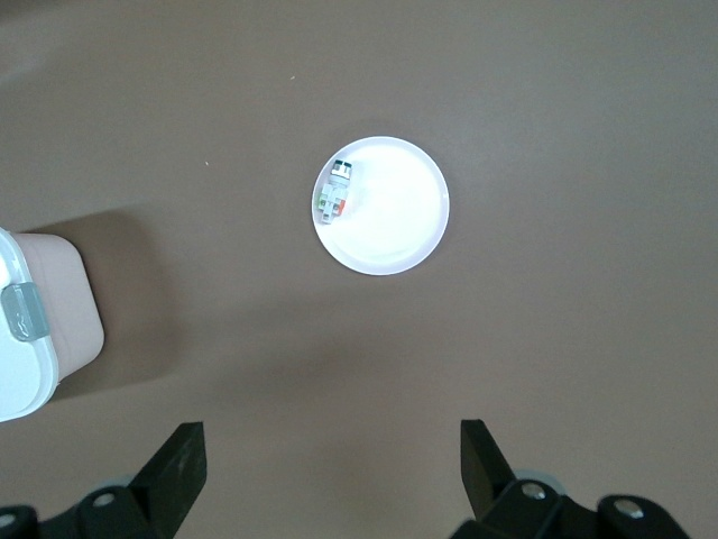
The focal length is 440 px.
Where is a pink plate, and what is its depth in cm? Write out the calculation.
Pixel: (393, 225)
Edges: (331, 157), (429, 255)
Span in the image = sqrt((429 - 331)**2 + (255 - 157)**2) = 139 px
True span ~ 18.5 cm
Distance from the camera = focal length * true span / span in the image = 440 * 18.5 / 139 = 58.6 cm
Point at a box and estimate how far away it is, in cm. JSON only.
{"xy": [35, 326], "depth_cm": 48.8}
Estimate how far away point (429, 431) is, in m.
0.638
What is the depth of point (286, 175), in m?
0.603
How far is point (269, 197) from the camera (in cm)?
60.9
